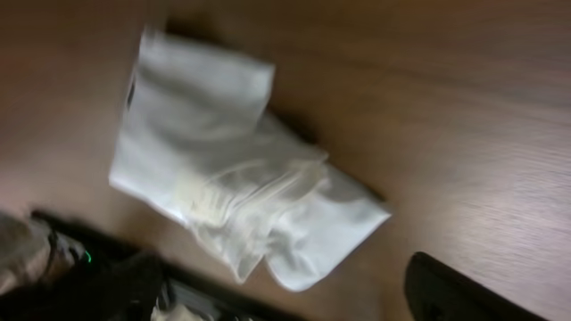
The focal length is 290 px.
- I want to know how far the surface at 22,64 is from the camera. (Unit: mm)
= 330
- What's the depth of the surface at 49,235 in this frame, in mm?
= 514
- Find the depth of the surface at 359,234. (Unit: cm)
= 24.5
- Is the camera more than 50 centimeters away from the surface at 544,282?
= no
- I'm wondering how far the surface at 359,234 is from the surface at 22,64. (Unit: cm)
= 41.3
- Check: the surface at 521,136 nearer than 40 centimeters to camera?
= yes
